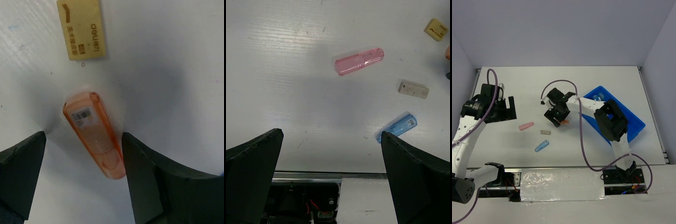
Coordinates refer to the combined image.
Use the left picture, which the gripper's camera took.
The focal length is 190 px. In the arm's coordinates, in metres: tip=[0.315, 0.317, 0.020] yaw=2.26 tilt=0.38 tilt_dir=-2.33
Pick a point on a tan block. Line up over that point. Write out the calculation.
Tan block: at (80, 31)
Where the gripper would land: (82, 136)
Gap right in the picture ≈ 0.001 m
Gap up in the picture ≈ 0.078 m
Picture right, in the arm's axes = (cos(yaw), sin(yaw)) = (cos(2.26), sin(2.26)) = (-0.636, 0.772)
Picture up, in the arm's axes = (-sin(yaw), cos(yaw)) = (-0.772, -0.636)
Move = gap right × picture right + gap up × picture up = 0.001 × (-0.636, 0.772) + 0.078 × (-0.772, -0.636) = (-0.061, -0.049) m
New position = tip + move = (0.315, 0.317) + (-0.061, -0.049) = (0.254, 0.268) m
Length of the move = √((-0.061)² + (-0.049)²) = 0.078 m
Lined up before the move (within 0.02 m)? 0.078 ≥ 0.02, so no
